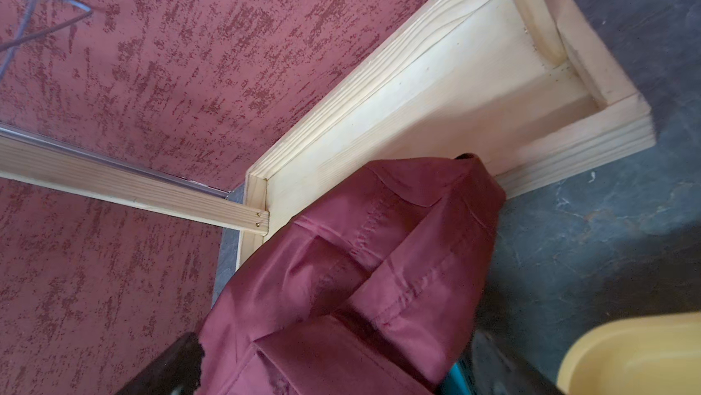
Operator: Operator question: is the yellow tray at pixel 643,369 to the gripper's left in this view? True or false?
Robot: False
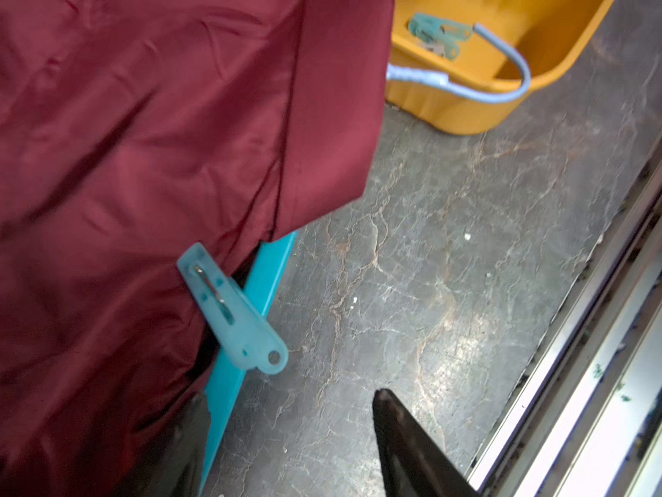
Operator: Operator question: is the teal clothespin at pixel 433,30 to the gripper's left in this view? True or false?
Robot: False
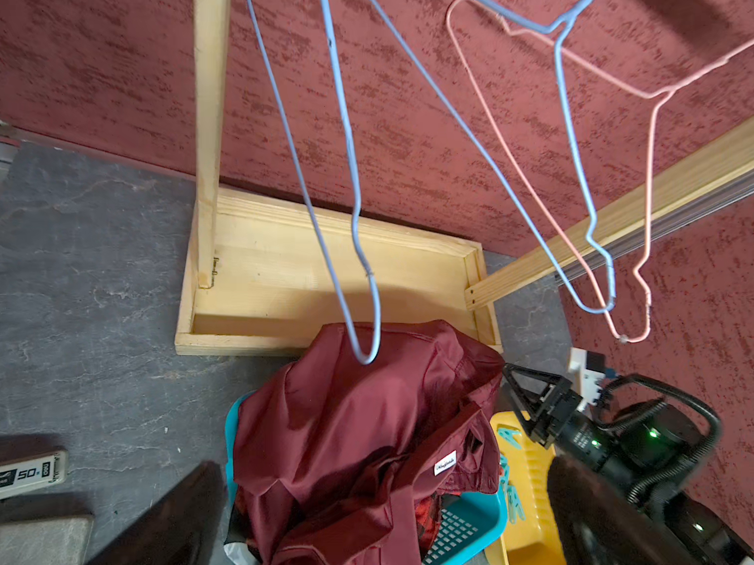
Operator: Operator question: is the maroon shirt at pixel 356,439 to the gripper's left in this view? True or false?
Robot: True
